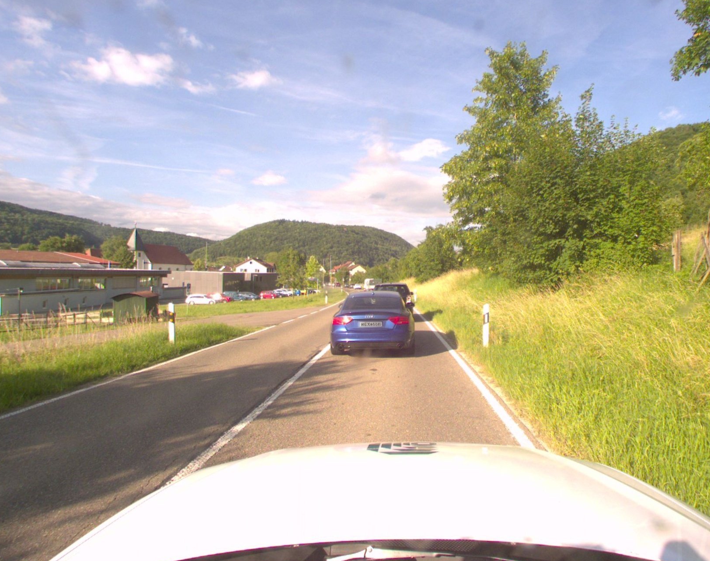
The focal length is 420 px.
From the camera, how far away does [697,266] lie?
33.3ft

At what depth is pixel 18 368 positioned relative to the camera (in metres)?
7.38

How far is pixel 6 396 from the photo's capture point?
5.99 metres

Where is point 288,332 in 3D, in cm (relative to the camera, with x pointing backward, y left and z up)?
(-1403, 204, -166)

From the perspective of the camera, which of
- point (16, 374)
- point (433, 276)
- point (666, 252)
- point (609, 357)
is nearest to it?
point (609, 357)

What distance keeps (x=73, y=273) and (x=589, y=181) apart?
60629 millimetres

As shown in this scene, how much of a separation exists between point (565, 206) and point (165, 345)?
13.5 metres

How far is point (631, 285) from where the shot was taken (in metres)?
10.3

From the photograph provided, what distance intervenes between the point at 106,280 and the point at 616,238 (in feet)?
215

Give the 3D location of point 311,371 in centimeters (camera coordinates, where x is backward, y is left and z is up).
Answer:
(-750, 69, -157)

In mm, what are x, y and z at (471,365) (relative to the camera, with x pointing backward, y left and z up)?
(-7750, -2229, -1568)

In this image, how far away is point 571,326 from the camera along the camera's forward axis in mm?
8162

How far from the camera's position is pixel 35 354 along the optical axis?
9.06 metres

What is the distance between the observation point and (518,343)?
851 cm

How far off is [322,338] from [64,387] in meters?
6.44

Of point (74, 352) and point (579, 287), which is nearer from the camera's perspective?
point (74, 352)

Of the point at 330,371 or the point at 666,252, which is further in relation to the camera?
the point at 666,252

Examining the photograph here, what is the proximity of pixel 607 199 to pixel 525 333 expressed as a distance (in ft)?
29.7

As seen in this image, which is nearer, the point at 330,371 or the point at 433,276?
the point at 330,371

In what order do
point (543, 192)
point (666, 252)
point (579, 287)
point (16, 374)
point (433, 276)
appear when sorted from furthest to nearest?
point (433, 276), point (543, 192), point (666, 252), point (579, 287), point (16, 374)

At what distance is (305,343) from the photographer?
36.6 ft

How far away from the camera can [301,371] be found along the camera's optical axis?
7.57 metres

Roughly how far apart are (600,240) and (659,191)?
2580 millimetres
